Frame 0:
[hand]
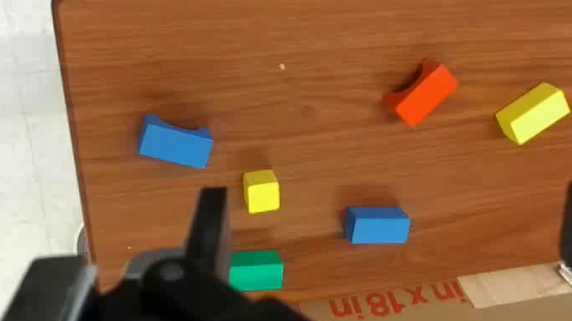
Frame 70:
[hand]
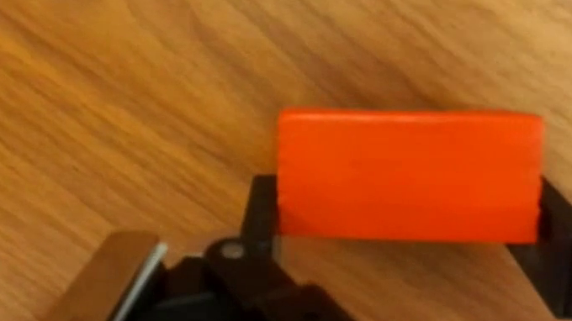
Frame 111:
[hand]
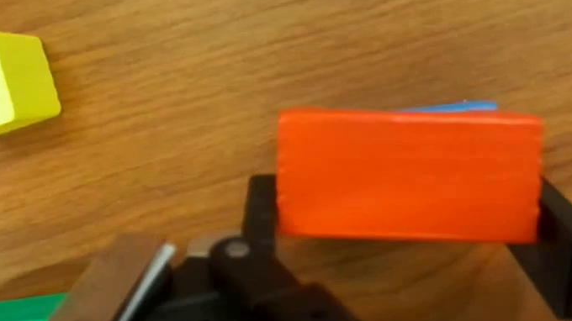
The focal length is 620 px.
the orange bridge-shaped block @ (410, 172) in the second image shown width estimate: 31 mm.
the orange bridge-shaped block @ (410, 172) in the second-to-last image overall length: 62 mm.
